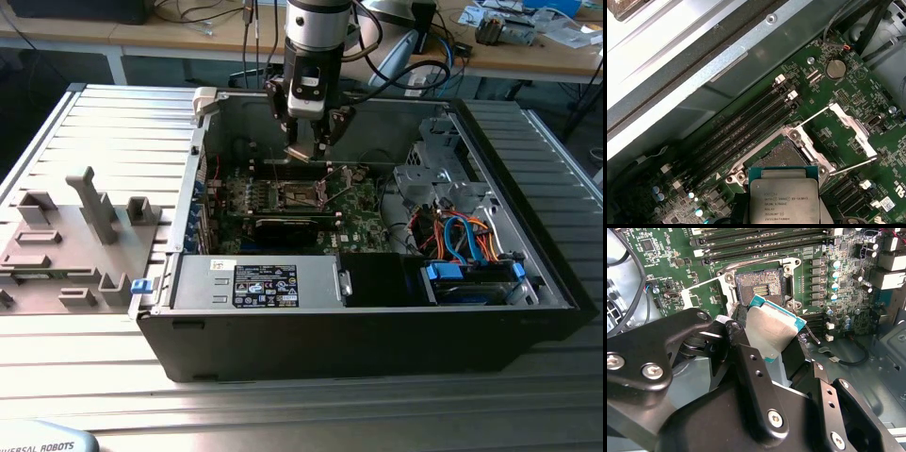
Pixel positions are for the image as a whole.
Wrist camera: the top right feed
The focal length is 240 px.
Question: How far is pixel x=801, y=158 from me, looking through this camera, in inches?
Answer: Looking through the camera, pixel x=801, y=158 is about 9.9 inches away.

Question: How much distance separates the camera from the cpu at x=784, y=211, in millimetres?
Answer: The cpu at x=784, y=211 appears at a camera distance of 145 millimetres.

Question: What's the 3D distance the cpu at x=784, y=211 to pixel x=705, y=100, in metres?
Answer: Straight-line distance, the cpu at x=784, y=211 to pixel x=705, y=100: 0.099 metres.

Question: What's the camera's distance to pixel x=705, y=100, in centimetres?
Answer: The distance from the camera to pixel x=705, y=100 is 19.0 centimetres.

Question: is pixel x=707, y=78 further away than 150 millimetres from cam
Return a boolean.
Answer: false

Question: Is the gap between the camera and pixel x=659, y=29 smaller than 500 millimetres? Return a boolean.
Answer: true

